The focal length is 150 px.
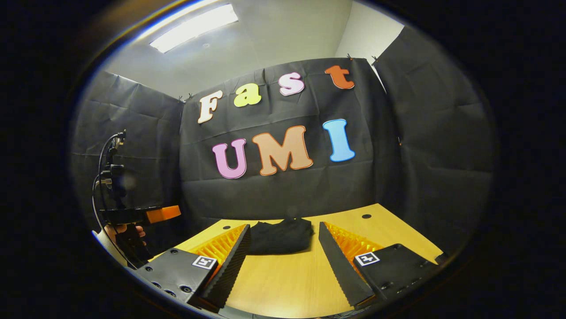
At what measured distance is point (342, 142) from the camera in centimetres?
86.8

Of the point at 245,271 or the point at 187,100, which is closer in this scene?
the point at 245,271

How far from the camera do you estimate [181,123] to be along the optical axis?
1103mm

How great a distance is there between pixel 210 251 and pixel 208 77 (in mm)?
1626

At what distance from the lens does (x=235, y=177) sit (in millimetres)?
1015

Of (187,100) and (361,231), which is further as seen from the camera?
(187,100)

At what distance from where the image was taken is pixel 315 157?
2.967 ft

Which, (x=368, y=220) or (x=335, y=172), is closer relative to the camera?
(x=368, y=220)

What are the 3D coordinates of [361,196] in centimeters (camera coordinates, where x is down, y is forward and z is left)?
(17.0, 84.8, -55.1)

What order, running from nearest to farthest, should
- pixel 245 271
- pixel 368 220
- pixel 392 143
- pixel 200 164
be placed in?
pixel 245 271, pixel 368 220, pixel 392 143, pixel 200 164

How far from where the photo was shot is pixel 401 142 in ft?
2.594

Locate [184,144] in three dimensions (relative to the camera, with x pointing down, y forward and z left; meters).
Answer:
(-0.295, 1.084, 0.847)

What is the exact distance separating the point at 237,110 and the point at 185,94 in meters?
0.793

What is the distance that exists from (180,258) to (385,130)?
3.883ft

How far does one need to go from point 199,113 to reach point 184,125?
8.17 inches

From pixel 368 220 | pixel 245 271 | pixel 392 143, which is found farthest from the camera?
pixel 392 143

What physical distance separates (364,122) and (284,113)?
561 millimetres

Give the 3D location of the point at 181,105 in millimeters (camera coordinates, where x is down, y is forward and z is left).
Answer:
(-765, 1067, 973)

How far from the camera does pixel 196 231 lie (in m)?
1.079

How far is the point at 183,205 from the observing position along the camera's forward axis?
1.105m

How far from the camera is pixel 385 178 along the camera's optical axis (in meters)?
0.826

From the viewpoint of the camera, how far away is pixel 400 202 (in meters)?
0.828

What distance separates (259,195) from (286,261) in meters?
0.593
